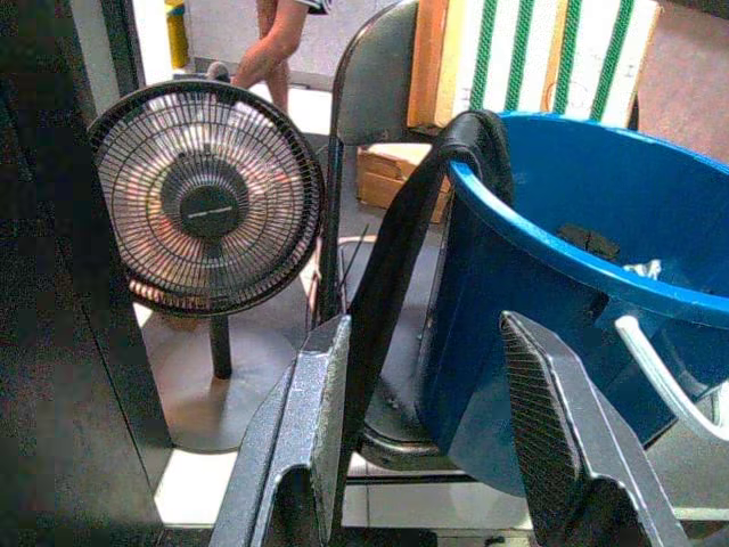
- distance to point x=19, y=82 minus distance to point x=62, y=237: -2.9 inches
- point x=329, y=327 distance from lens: 4.0 inches
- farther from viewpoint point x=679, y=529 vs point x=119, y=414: Point x=119, y=414
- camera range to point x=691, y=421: 10.4 inches
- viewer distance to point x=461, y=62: 18.8 inches
